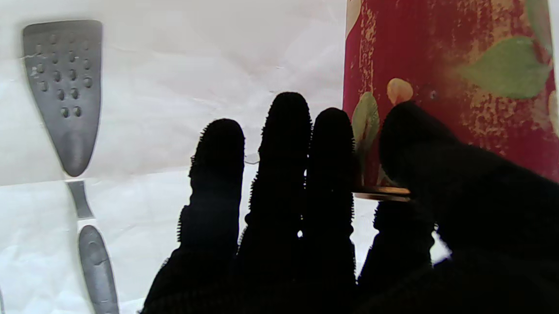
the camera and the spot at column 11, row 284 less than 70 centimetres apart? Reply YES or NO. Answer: YES.
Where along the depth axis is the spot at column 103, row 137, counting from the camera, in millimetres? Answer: Somewhere near 302 millimetres.
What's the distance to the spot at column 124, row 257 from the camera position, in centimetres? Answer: It's roughly 30.6 centimetres from the lens.
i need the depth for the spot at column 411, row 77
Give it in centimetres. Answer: Looks like 10.0 centimetres.
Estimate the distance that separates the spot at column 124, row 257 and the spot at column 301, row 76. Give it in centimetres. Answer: The distance is about 28.9 centimetres.
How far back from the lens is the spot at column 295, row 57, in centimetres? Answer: Roughly 31.8 centimetres.
